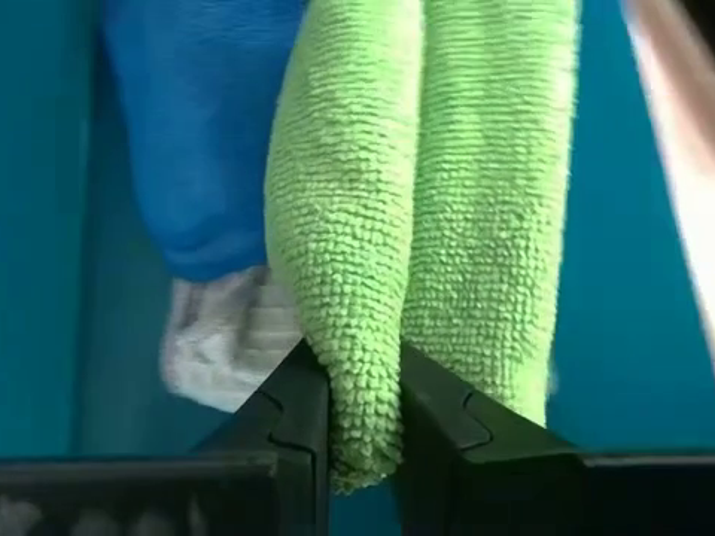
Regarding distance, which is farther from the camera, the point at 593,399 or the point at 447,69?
the point at 593,399

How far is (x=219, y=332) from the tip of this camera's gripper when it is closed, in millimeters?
62

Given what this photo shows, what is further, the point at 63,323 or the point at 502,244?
the point at 63,323

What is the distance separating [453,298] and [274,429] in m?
0.056

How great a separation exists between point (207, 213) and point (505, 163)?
0.304 ft

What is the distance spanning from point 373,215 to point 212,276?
8.6cm

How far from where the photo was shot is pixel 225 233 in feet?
0.508

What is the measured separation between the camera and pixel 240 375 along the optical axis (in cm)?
14.7

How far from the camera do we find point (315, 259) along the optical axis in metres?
0.088

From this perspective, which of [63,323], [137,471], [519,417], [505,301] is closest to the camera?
[137,471]

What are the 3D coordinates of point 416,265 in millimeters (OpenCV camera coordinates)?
(13, -1, 109)

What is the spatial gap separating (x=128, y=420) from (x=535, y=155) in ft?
0.488

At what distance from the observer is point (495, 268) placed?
0.107 m

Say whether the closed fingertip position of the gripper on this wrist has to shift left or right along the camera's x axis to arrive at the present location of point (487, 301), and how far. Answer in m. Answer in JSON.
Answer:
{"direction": "right", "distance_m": 0.026}

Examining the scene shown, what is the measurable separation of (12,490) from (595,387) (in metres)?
0.178

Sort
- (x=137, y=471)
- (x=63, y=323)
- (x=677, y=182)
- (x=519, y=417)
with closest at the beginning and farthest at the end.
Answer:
(x=137, y=471) → (x=519, y=417) → (x=63, y=323) → (x=677, y=182)

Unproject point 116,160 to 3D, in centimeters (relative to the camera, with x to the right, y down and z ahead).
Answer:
(-9.3, -4.2, 18.0)

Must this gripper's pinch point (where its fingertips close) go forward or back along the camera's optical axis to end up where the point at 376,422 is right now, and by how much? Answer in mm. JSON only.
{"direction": "back", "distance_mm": 30}

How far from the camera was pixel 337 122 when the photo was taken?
0.093 meters

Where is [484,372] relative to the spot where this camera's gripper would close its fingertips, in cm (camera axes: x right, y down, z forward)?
(2.5, 0.3, -0.6)

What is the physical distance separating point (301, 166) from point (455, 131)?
39 mm

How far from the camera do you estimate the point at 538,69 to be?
0.113 m

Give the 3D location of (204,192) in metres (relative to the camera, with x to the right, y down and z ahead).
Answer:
(-0.050, -0.025, 0.155)

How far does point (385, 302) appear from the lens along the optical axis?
0.088 metres

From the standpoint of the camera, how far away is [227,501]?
0.113ft

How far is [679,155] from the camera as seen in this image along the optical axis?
0.206m

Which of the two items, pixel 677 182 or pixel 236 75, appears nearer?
pixel 236 75
